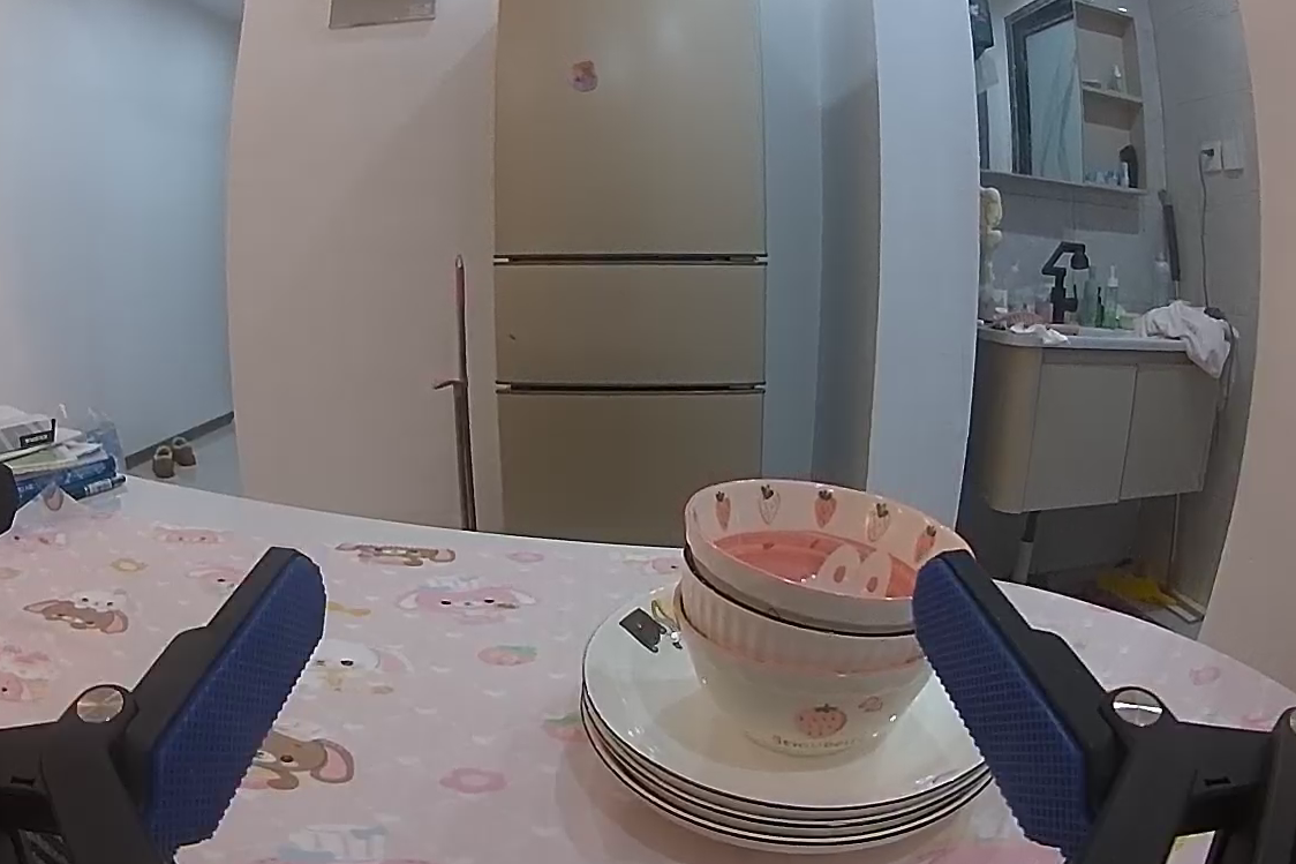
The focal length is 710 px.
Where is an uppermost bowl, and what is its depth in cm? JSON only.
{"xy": [804, 550], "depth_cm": 32.8}
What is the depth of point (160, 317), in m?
3.008
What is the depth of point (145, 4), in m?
2.594
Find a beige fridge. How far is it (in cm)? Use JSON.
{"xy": [631, 254], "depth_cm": 133.2}
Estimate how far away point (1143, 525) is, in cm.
184.8
